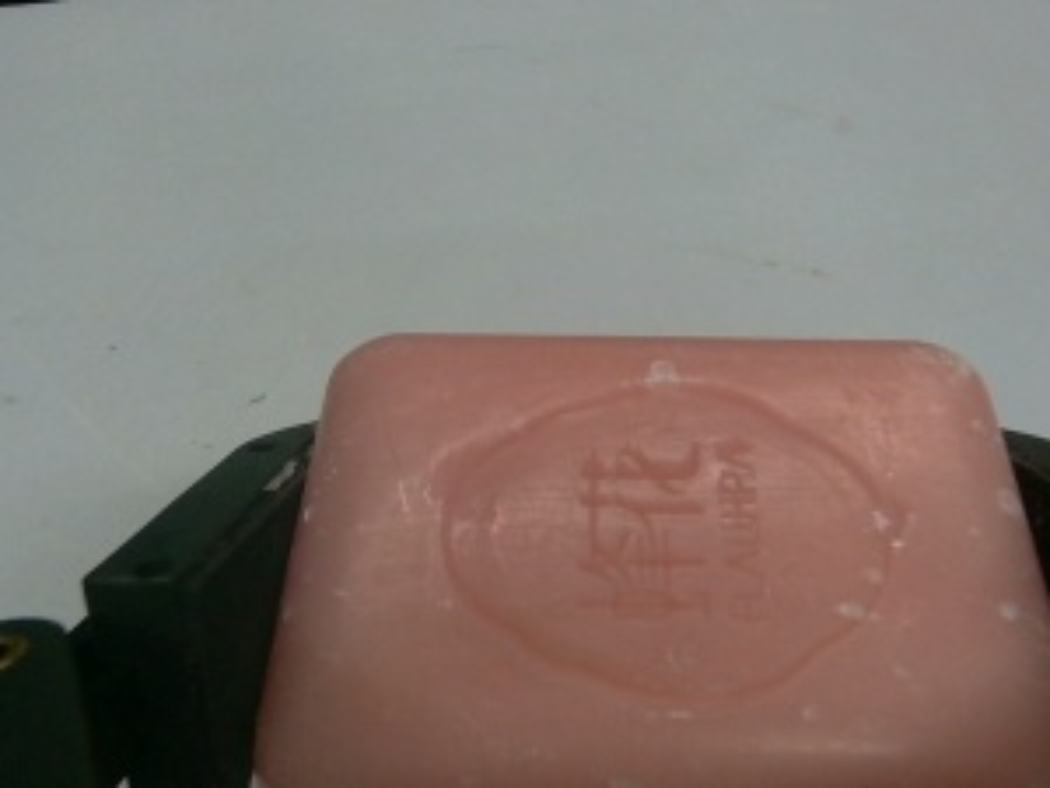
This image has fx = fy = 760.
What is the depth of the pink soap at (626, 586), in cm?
7.3
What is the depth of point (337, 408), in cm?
8.0
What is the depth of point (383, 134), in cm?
24.5
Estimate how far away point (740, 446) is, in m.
0.076
